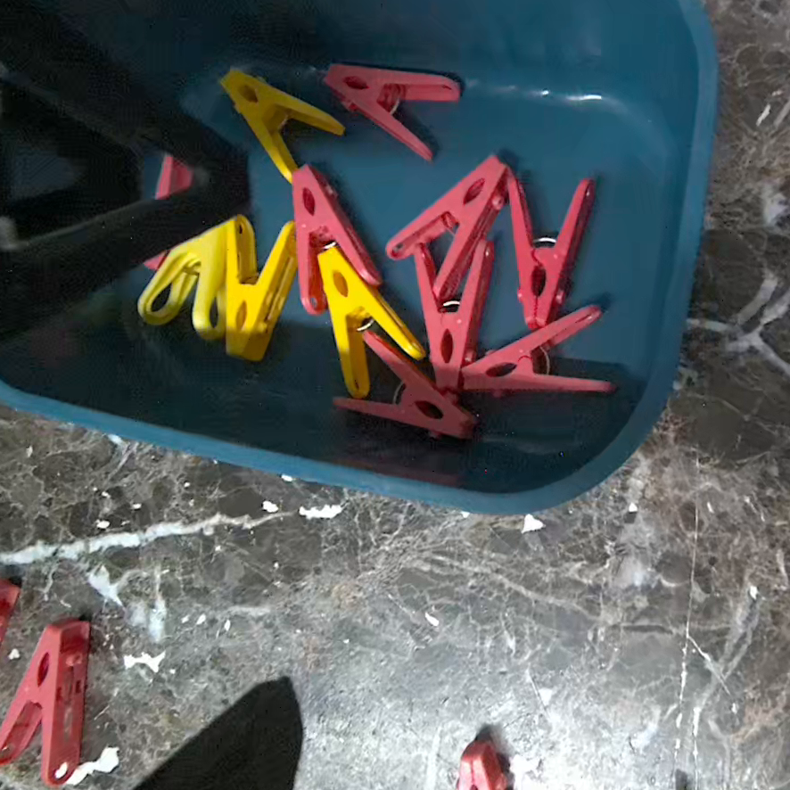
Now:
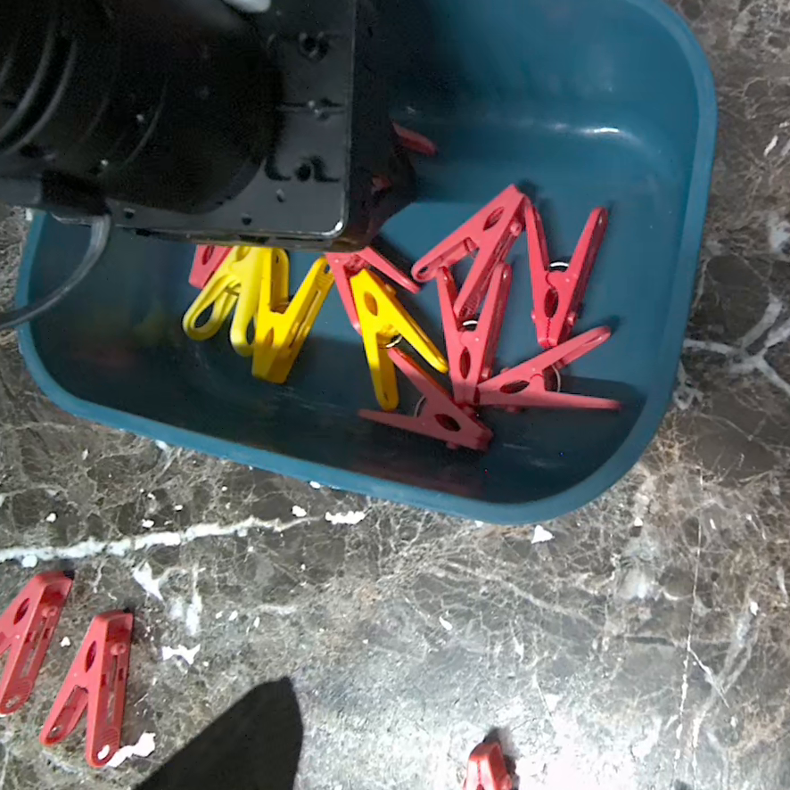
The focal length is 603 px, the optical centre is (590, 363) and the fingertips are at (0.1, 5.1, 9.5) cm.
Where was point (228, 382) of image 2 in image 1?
[187, 371]
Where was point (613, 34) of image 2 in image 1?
out of view
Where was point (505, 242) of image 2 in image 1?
[486, 216]
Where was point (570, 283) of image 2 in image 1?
[558, 259]
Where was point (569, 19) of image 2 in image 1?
out of view
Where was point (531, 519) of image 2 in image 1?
[524, 508]
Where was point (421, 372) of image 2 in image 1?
[398, 356]
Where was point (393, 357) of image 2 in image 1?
[368, 340]
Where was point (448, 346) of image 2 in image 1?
[428, 328]
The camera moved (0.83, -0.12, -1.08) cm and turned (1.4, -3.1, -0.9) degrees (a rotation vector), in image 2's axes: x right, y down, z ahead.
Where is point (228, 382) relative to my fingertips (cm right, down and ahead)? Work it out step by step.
Same point in image 1: (187, 371)
Lens distortion: small
Corrected for the turn = (187, 371) rotated by (-1.4, 3.1, 0.9) degrees = (232, 379)
Disparity in x = 232 - 228 = 4 px, too small to triangulate
Depth ~ 26.9 cm
Right of the camera = (x - centre x) * depth / focal length = (228 - 590) * 26.9 / 603 = -16.1 cm
Down from the camera = (y - centre y) * depth / focal length = (382 - 363) * 26.9 / 603 = 0.8 cm
From the fingertips = (right, down, depth) - fingertips = (-16.1, 0.8, 26.9) - (0.1, 5.1, 9.5) = (-16.2, -4.3, 17.4) cm
Would closing now pinch that exact spot? no
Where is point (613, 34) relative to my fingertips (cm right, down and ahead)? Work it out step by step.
Same point in image 1: out of view, so can't triangulate
Depth ~ 20.6 cm
Right of the camera ~ 0.8 cm
Down from the camera ~ -10.5 cm
From the fingertips = (right, down, depth) - fingertips = (0.8, -10.5, 20.6) - (0.1, 5.1, 9.5) = (0.7, -15.6, 11.1) cm
Would closing now pinch that exact spot? no
